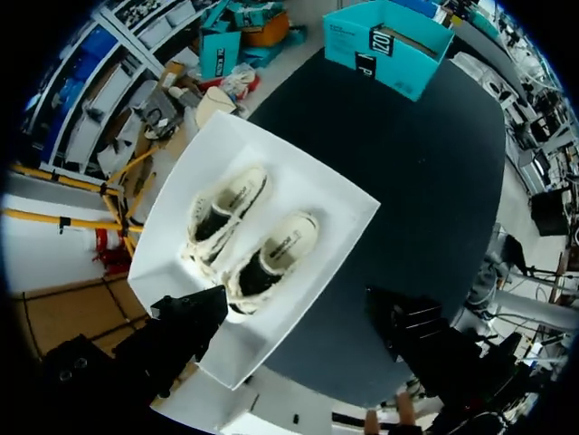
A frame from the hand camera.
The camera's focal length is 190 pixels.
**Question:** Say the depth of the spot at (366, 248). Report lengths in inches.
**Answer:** 13.7 inches.

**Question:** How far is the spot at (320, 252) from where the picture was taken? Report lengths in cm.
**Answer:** 35.6 centimetres.

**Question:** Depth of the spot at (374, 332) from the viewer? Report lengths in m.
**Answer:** 0.331 metres.

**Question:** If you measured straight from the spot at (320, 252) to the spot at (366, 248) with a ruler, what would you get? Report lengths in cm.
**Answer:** 9.0 centimetres.

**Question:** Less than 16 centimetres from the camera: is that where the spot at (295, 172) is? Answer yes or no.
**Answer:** No.

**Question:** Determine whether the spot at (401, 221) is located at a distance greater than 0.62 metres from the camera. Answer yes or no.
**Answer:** No.

